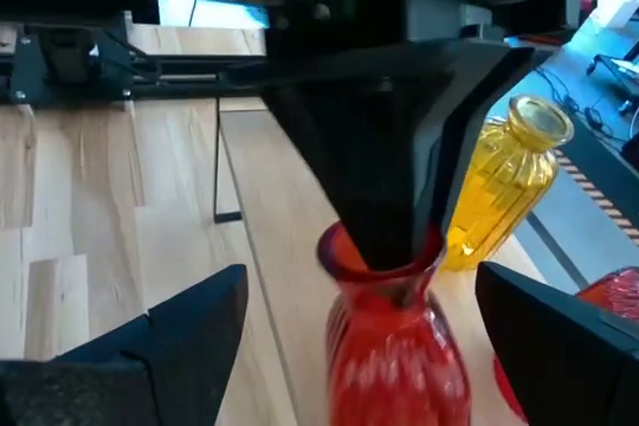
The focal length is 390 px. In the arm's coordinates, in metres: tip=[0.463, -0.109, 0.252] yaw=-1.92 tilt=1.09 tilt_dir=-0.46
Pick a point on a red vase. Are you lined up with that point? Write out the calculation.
Red vase: at (397, 373)
Spot straight below the gripper: (299, 394)
Error right in the picture ~ 0.020 m
Error up in the picture ~ -0.014 m (measured parallel to the ground, though from here the point appears above the landing spot)
Picture right, in the arm's axes = (cos(yaw), sin(yaw)) = (cos(-1.92), sin(-1.92)) = (-0.342, -0.940)
Picture up, in the arm's axes = (-sin(yaw), cos(yaw)) = (0.940, -0.342)
Move = error right * picture right + error up * picture up = 0.020 * (-0.342, -0.940) + (-0.014) * (0.940, -0.342) = (-0.020, -0.014) m
Target = tip + move = (0.463, -0.109) + (-0.020, -0.014) = (0.443, -0.123) m
Length of the move = sqrt((-0.020)**2 + (-0.014)**2) = 0.024 m
Lined up (within 0.02 m)? 0.024 >= 0.02, so no
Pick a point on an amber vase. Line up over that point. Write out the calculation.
Amber vase: at (512, 169)
Spot straight below the gripper: (299, 394)
Error right in the picture ~ 0.091 m
Error up in the picture ~ 0.091 m
Picture right, in the arm's axes = (cos(yaw), sin(yaw)) = (cos(-1.92), sin(-1.92)) = (-0.342, -0.940)
Picture up, in the arm's axes = (-sin(yaw), cos(yaw)) = (0.940, -0.342)
Move = error right * picture right + error up * picture up = 0.091 * (-0.342, -0.940) + 0.091 * (0.940, -0.342) = (0.054, -0.117) m
Target = tip + move = (0.463, -0.109) + (0.054, -0.117) = (0.517, -0.226) m
Length of the move = sqrt(0.054**2 + (-0.117)**2) = 0.129 m
Lined up to begin with (within 0.02 m)? 0.129 >= 0.02, so no
